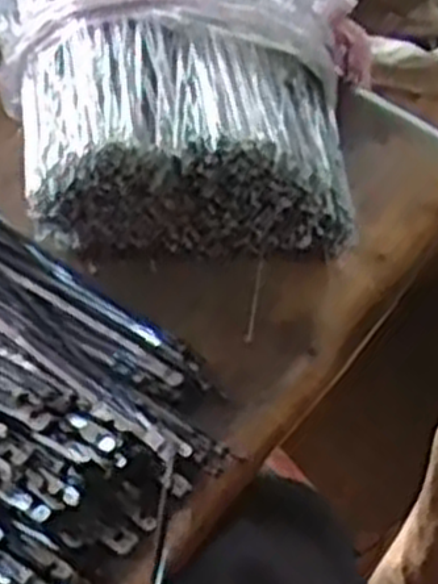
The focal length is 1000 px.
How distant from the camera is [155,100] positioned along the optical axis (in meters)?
0.507

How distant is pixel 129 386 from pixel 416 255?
0.194 meters

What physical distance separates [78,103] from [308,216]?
0.129 m

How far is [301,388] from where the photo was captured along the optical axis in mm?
515

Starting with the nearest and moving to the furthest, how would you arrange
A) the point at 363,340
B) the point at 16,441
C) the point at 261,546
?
the point at 16,441 < the point at 261,546 < the point at 363,340

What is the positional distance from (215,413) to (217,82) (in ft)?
0.555

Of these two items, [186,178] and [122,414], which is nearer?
[122,414]

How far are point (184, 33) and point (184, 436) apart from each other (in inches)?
8.37

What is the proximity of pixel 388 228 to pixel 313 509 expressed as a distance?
0.170 metres

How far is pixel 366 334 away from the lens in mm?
551

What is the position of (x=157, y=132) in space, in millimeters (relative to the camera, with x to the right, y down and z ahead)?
(-30, -78, 496)

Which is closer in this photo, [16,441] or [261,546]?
[16,441]

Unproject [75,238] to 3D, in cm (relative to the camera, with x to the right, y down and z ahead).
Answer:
(-7.6, -2.8, 54.3)

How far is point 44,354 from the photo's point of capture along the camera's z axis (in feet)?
1.567

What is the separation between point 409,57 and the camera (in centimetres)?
92.6

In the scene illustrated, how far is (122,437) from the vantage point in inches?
17.50

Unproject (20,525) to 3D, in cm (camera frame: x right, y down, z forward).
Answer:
(-8.4, 9.9, 42.6)

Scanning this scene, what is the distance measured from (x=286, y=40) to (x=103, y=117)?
12.0cm

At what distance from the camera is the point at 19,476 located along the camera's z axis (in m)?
0.423

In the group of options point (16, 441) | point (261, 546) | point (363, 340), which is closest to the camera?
point (16, 441)

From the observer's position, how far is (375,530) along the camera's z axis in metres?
1.155

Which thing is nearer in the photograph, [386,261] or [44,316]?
[44,316]

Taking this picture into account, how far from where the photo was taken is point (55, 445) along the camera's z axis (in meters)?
0.428
